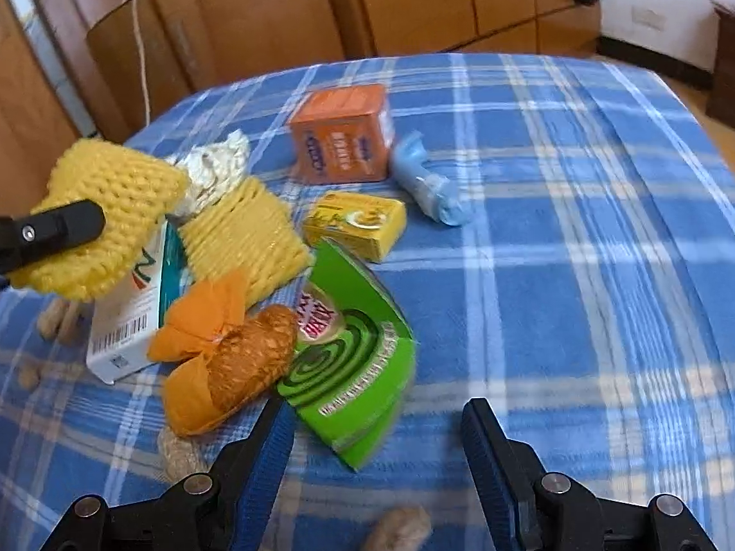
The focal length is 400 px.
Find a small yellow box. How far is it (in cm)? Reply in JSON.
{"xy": [363, 223], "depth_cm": 17.1}
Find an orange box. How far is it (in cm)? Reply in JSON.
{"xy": [342, 130], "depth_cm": 19.2}
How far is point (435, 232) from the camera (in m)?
0.182
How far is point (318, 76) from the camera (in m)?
0.352
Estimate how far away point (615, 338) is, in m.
0.131
